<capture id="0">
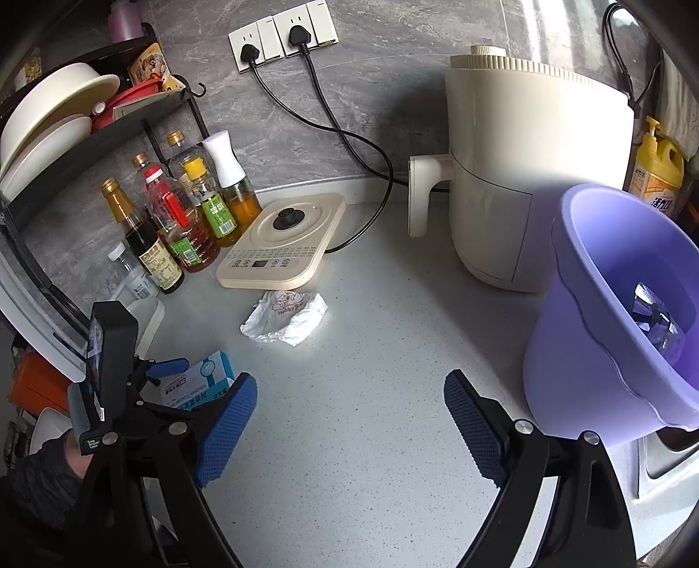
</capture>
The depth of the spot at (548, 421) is 6.2 inches.
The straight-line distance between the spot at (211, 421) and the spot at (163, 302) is 18.3 inches.
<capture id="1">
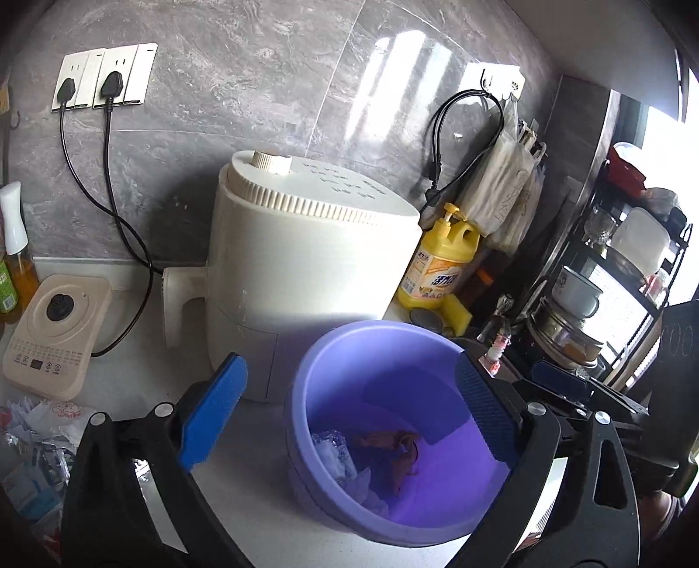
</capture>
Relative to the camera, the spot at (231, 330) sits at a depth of 9.1 inches.
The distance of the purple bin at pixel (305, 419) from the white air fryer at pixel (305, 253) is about 4.5 inches.
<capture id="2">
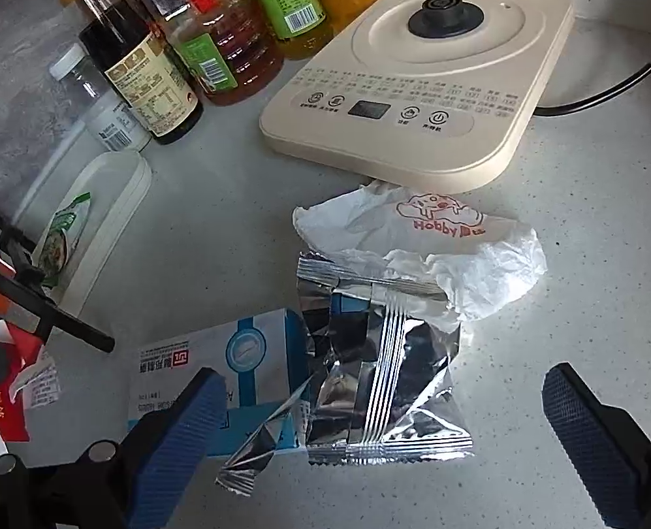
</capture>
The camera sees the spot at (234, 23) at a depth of 11.2 inches.
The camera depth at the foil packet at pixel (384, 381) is 5.1 inches.
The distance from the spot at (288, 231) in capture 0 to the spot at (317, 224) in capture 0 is 2.0 inches.
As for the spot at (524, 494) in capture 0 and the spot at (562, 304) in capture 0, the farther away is the spot at (562, 304) in capture 0.
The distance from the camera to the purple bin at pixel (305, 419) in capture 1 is 5.5 inches.
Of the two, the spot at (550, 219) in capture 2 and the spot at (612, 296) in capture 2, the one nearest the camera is the spot at (612, 296) in capture 2.
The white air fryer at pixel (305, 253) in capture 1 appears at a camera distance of 7.7 inches.
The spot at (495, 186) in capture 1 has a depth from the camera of 18.5 inches.
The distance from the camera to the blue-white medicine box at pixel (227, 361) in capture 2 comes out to 7.1 inches.
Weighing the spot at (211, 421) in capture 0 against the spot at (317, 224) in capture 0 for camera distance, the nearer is the spot at (211, 421) in capture 0.
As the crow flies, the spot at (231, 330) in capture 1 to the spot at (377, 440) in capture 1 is 7.9 inches.
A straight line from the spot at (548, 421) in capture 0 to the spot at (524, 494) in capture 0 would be 7.0 inches long.
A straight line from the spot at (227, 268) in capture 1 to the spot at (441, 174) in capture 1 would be 17.7 inches long.
